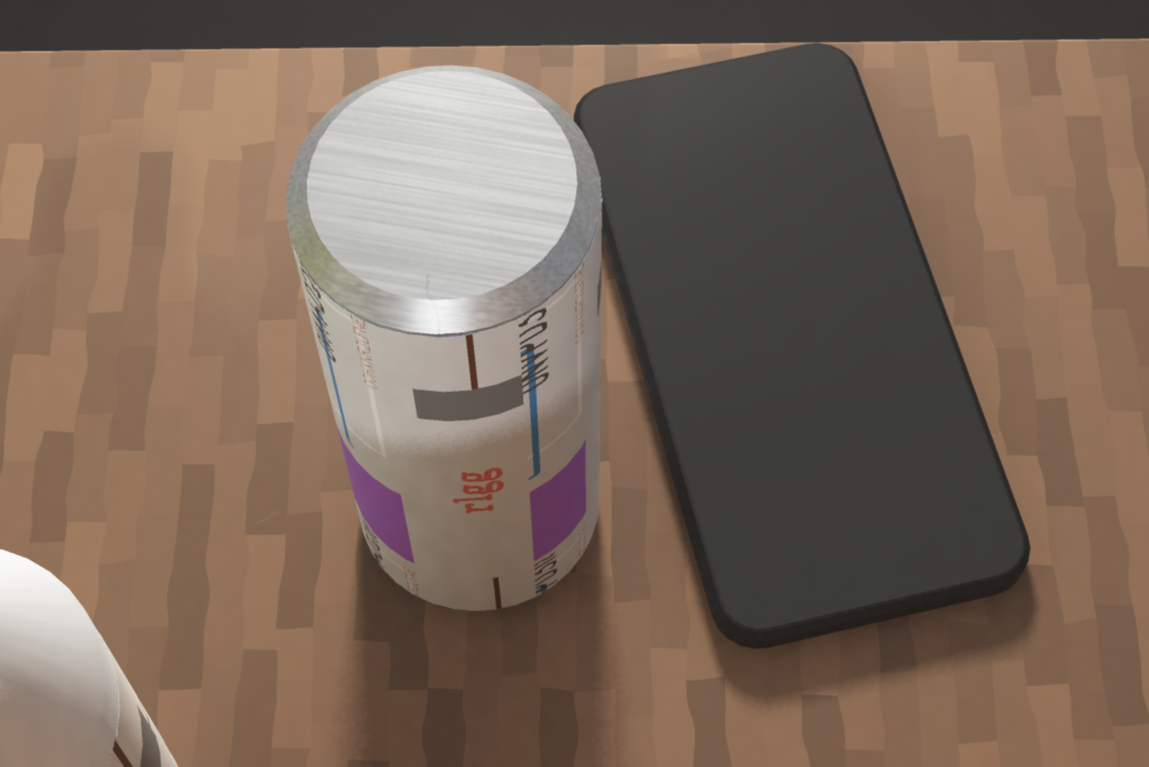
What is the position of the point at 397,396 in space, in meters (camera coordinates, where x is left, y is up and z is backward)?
(0.031, -0.002, -0.365)

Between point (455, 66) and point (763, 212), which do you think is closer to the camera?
point (455, 66)

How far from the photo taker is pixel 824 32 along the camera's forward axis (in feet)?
5.288

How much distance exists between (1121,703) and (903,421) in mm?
77

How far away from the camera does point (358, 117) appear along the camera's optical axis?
35.6cm

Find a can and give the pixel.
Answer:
(458, 326)

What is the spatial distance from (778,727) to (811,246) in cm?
11.4

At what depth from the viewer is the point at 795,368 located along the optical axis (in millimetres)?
476

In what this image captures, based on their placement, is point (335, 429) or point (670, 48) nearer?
point (335, 429)

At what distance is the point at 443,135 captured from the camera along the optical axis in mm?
355

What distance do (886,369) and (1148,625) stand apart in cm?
8.0

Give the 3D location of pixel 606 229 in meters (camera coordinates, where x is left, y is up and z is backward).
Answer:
(-0.007, 0.036, -0.494)

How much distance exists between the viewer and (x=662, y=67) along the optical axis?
0.523 m

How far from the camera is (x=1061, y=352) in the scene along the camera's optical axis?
486mm

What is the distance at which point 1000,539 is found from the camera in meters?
0.456

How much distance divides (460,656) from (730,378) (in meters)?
0.087

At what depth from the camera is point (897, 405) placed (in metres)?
0.471

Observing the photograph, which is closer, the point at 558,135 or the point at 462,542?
the point at 558,135
